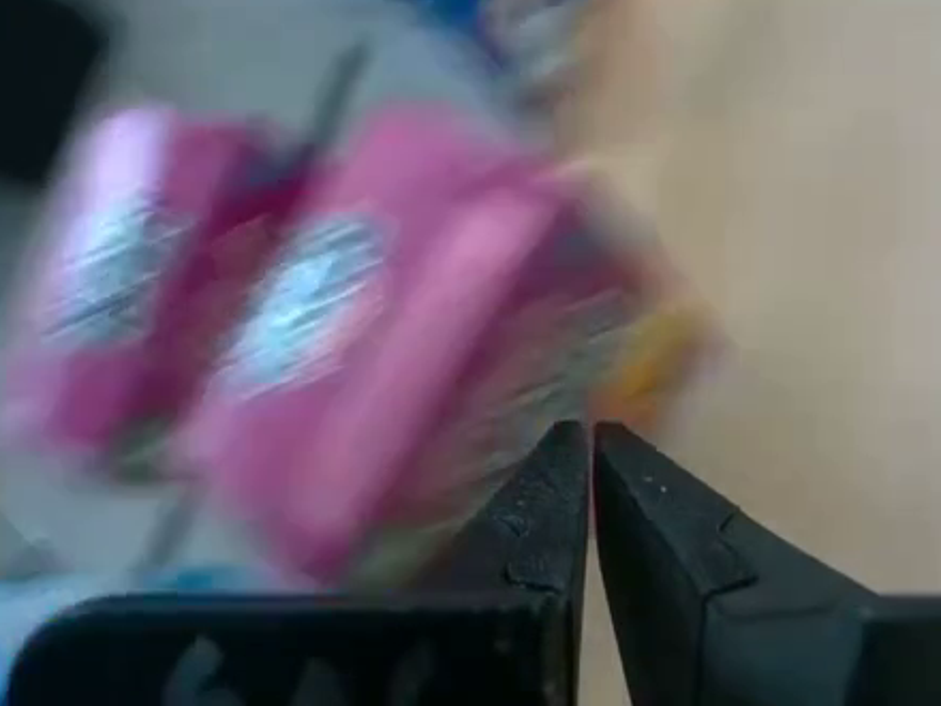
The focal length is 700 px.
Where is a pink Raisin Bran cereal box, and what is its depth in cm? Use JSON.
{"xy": [161, 229], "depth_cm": 12.6}
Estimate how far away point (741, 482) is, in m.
0.192
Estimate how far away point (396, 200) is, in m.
0.108
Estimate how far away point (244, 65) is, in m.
1.766
